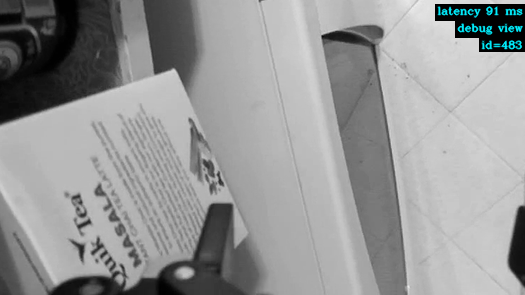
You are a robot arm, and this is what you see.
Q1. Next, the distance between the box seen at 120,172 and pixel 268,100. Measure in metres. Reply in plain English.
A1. That's roughly 0.174 m.

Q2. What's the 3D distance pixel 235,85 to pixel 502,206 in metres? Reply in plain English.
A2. They're about 0.375 m apart.

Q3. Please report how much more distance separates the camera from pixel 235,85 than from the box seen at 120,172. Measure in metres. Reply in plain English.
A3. 0.164 m more distance.

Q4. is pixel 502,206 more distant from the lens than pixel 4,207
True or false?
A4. true

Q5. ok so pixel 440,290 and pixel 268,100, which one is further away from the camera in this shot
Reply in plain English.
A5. I think pixel 440,290.

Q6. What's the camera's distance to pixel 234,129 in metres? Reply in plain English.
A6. About 0.378 m from the camera.

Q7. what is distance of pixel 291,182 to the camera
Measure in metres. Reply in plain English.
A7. That's 0.372 m.

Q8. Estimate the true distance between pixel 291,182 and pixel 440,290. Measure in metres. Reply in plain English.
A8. Straight line: 0.355 m.

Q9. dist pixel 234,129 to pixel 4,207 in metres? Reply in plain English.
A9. Best guess: 0.226 m.

